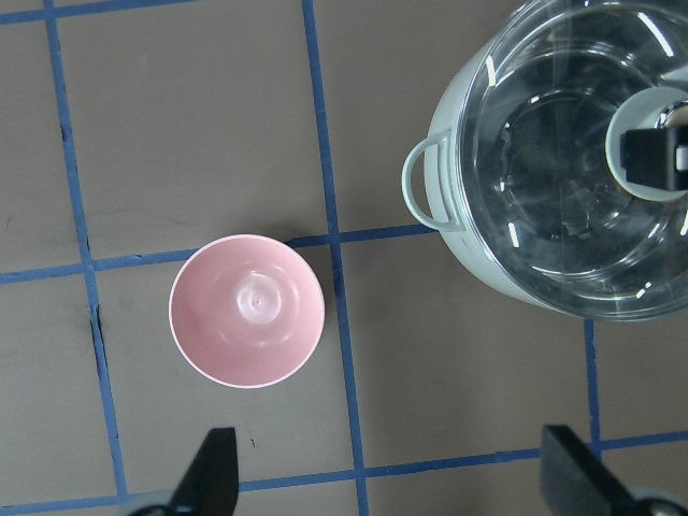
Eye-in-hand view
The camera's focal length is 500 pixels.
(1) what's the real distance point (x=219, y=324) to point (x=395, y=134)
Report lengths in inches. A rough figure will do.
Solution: Approximately 10 inches.
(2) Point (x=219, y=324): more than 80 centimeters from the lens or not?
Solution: Nope.
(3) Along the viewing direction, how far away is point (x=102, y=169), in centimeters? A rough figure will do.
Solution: Approximately 47 centimeters.
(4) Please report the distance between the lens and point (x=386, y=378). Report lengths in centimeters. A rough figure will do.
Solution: Approximately 49 centimeters.
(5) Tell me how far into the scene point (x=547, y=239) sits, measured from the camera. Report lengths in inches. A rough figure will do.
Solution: Approximately 17 inches.
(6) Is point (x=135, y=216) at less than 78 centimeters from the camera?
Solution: Yep.
